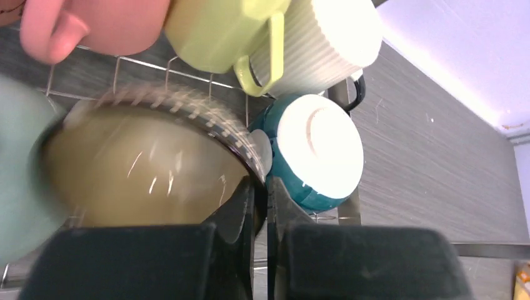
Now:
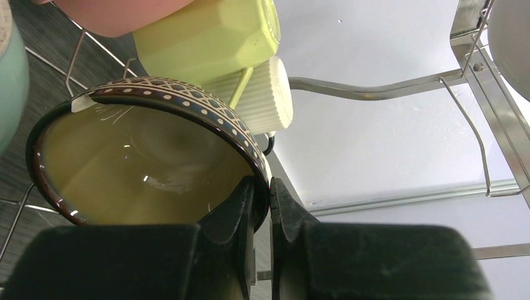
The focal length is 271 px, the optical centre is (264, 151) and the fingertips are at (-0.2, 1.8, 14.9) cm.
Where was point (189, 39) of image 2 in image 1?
[196, 18]
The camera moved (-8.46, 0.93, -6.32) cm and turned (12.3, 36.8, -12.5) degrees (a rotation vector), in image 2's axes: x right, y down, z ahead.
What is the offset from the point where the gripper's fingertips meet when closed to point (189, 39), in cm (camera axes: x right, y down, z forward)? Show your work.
Match in image 1: (196, 18)
Lens distortion: small
With the camera's turn undone = (196, 18) rotated by (-12.3, -36.8, 12.5) degrees = (2, 8)
Disparity in x = 2 − 189 = -187 px
Pixels from centre = 2 − 264 = -262 px
Depth = (focal length × move right − pixels from centre × move ahead) ÷ disparity = (271 × (-8.46) − (-262) × (-6.32)) ÷ (-187) = (-2292.66 − 1655.84) ÷ (-187) = -3948.5 ÷ (-187) = 21.1 cm
Right of the camera ≈ -5.9 cm
Down from the camera ≈ -8.9 cm
From the fingertips = (right, down, depth) − fingertips = (-5.9, -8.9, 21.1) − (-0.2, 1.8, 14.9) = (-5.7, -10.7, 6.2) cm
Between the fingers? no
